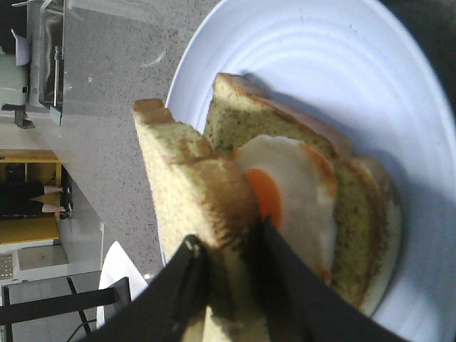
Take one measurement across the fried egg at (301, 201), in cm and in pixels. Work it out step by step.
Physical span ~ 6.0 cm
Edge pixels: (270, 136), (331, 265)
Apparent span = sqrt((331 - 270)**2 + (265 - 136)**2) = 143 px
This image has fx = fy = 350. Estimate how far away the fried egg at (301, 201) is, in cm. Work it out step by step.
Depth = focal length * physical span / apparent span = 350 * 6.0 / 143 = 14.7 cm
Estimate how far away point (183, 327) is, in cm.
6.7
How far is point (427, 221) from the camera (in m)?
0.133
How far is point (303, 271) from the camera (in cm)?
8.6
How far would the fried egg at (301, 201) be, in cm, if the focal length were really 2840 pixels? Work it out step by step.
Depth = focal length * physical span / apparent span = 2840 * 6.0 / 143 = 119.2 cm
